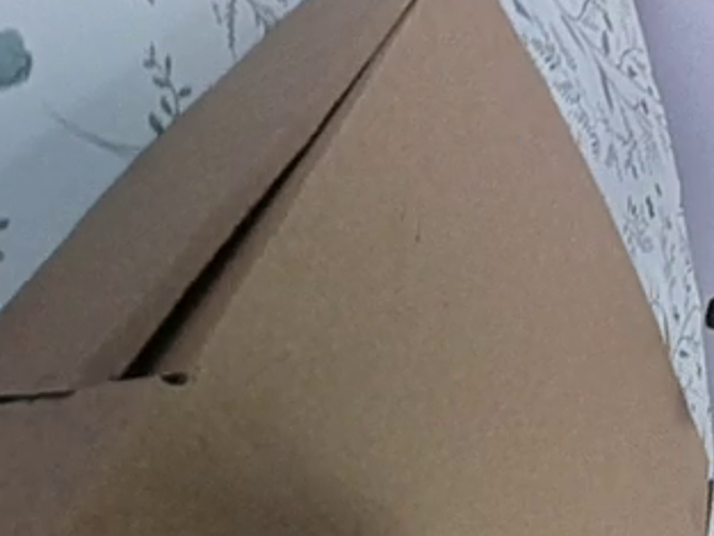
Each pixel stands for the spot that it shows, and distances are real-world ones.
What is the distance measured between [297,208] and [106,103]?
9.3cm

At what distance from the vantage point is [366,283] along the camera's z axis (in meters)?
0.121

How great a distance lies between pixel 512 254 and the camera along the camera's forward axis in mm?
171

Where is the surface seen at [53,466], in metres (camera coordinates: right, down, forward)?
(-0.034, 0.022, 0.080)

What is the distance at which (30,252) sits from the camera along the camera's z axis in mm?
157

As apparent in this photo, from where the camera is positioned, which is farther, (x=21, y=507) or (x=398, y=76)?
(x=398, y=76)

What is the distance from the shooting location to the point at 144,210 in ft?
0.449

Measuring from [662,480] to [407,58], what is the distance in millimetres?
167

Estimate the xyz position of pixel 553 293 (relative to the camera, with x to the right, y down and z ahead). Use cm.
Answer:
(4.8, 0.6, 18.7)

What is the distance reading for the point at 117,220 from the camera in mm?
145

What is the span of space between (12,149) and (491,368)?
0.112m

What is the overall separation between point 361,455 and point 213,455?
0.029m

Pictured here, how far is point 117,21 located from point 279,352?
0.421 ft

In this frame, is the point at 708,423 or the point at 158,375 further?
the point at 708,423

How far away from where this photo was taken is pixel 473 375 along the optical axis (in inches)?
5.59

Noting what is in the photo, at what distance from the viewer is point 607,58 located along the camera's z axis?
0.538 m

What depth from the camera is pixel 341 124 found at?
0.419ft

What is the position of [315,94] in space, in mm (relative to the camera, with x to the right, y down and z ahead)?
(-7, -30, 134)

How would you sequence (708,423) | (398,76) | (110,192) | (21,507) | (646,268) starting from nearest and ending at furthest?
(21,507) < (398,76) < (110,192) < (646,268) < (708,423)

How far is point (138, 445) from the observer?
7.8cm

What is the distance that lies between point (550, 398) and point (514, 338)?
20mm

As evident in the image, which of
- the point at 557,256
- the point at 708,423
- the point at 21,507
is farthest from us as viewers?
the point at 708,423

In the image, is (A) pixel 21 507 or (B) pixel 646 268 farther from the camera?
(B) pixel 646 268
